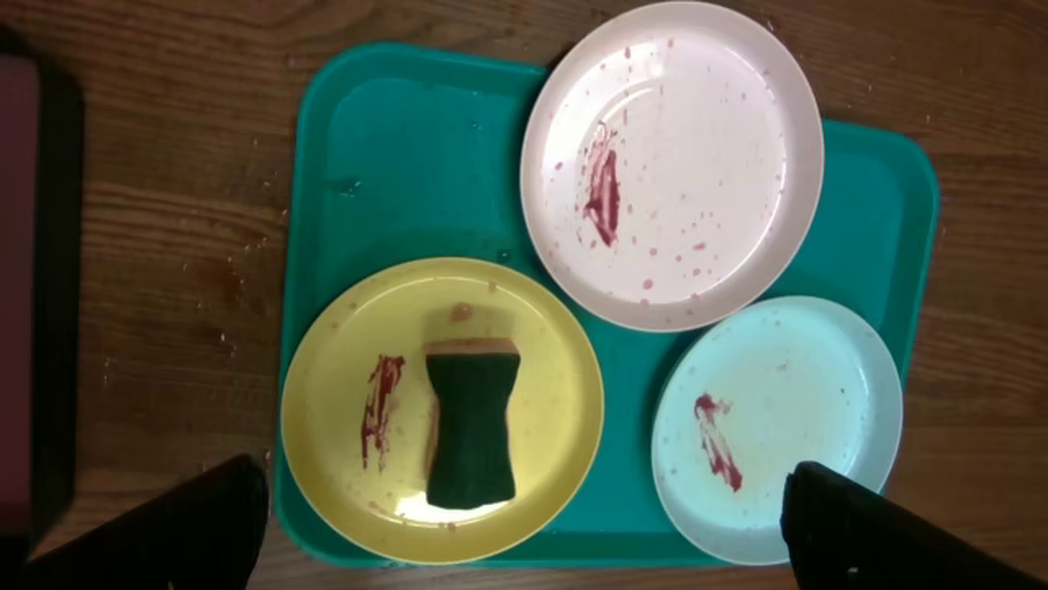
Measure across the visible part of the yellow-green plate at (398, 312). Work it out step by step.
True size ≈ 18.7 cm
Opposite edges: (282, 411), (603, 411)
Apparent size = 603 - 282 = 321 px
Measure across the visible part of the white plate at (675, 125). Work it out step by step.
True size ≈ 18.2 cm
Opposite edges: (521, 166), (822, 166)
Apparent size = 822 - 521 = 301 px
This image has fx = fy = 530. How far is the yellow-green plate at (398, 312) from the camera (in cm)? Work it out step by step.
Depth = focal length * true size / apparent size = 530 * 18.7 / 321 = 30.9 cm
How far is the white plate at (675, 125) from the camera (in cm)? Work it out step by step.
Depth = focal length * true size / apparent size = 530 * 18.2 / 301 = 32.0 cm
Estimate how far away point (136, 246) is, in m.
0.288
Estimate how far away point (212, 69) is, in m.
0.283
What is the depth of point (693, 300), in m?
0.342
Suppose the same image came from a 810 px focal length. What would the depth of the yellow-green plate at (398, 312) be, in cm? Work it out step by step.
Depth = focal length * true size / apparent size = 810 * 18.7 / 321 = 47.2 cm
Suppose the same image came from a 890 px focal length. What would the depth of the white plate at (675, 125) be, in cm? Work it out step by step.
Depth = focal length * true size / apparent size = 890 * 18.2 / 301 = 53.8 cm
